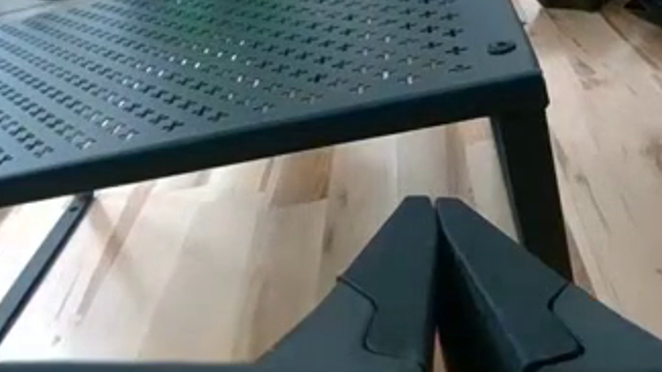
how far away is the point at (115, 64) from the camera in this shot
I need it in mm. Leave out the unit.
295
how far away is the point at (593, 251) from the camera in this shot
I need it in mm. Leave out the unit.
311
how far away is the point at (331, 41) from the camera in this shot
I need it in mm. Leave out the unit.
248
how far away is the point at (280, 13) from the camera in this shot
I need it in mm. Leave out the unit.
294
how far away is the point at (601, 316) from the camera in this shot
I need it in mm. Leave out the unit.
67
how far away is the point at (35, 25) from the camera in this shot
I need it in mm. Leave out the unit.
399
